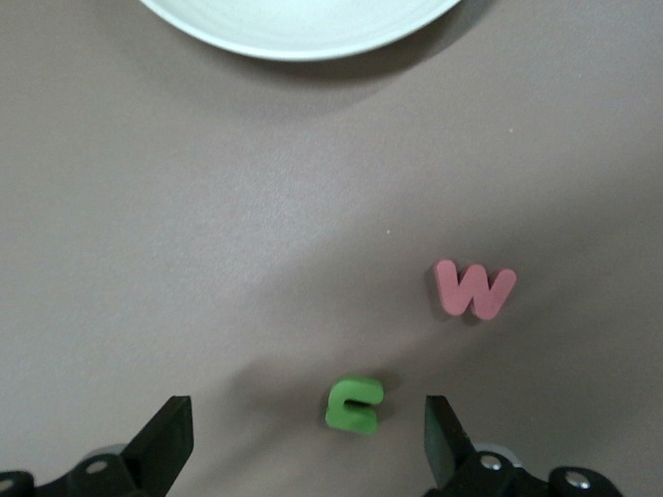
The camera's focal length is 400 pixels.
is pixel (516, 23) further away than 11 centimetres from cam
(Y/N)
Y
Now find how far pixel (248, 75) is from pixel (387, 156). [cm] Number only.
7.6
camera to pixel (546, 40) distance pls
[cm] Number only.
18.0
